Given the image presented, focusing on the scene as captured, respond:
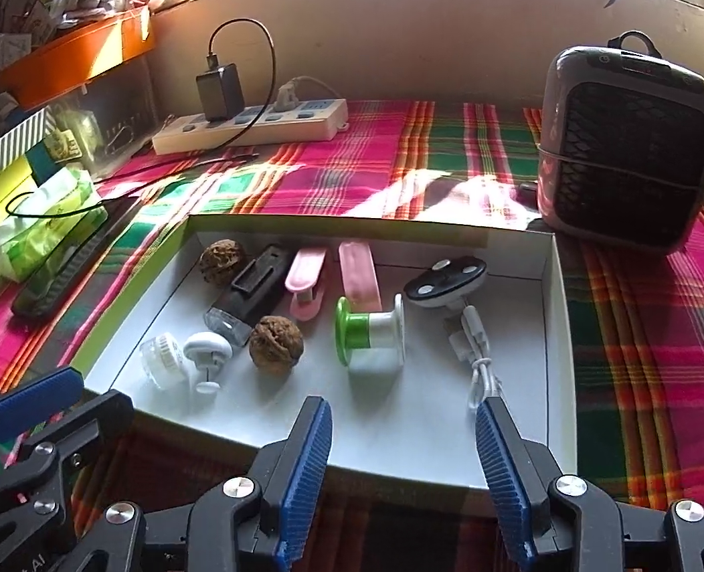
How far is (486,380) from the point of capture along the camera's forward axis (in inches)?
6.95

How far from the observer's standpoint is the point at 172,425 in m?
0.152

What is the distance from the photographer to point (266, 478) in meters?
0.084

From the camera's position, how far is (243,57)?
54.0cm

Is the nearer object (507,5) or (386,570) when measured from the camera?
(386,570)

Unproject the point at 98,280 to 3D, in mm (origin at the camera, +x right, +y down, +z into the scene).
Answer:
(-213, -7, 298)

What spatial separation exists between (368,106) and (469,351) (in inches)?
15.90

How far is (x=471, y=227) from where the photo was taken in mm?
219

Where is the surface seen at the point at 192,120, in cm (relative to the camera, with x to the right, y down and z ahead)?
(-22.1, -22.4, 49.8)

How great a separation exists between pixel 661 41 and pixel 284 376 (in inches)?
23.22

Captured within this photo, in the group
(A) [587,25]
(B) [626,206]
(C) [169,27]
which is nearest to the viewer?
(B) [626,206]

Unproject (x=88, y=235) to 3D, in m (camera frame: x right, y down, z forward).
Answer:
(-0.282, -0.055, 0.371)

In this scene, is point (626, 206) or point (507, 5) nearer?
point (626, 206)

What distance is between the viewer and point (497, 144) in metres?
0.384

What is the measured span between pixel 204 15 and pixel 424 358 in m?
0.608

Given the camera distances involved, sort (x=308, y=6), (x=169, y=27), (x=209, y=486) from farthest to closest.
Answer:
(x=169, y=27) → (x=308, y=6) → (x=209, y=486)

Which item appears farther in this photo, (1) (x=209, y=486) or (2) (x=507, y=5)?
(2) (x=507, y=5)

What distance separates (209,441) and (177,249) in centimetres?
15.7

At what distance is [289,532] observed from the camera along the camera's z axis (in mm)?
71

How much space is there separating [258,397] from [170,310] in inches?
3.96

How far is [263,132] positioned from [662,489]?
18.42 inches

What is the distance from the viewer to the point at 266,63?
542mm

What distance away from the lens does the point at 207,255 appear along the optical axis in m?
0.246
